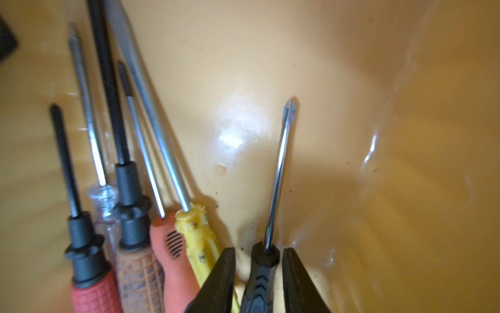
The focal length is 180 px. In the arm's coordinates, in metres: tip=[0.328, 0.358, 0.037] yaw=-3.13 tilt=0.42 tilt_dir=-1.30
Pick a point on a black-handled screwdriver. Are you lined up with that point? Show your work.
Black-handled screwdriver: pixel (261, 279)
Going straight down, the gripper lands at: (254, 251)
Gap right in the image ≈ 0.004 m
Gap up in the image ≈ -0.012 m
Image right, in the arm's axes = (cos(yaw), sin(yaw)) = (cos(-3.13), sin(-3.13)) = (-1.000, -0.012)
Image up, in the arm's axes = (-sin(yaw), cos(yaw)) = (0.012, -1.000)
Move = gap right · image right + gap up · image up = 0.004 · (-1.000, -0.012) + (-0.012) · (0.012, -1.000) = (-0.004, 0.012) m
Target = tip + move = (0.328, 0.358) + (-0.004, 0.012) = (0.324, 0.370) m
Distance to move = √((-0.004)² + 0.012²) = 0.013 m
Lined up (within 0.02 m)? 0.013 < 0.02, so yes
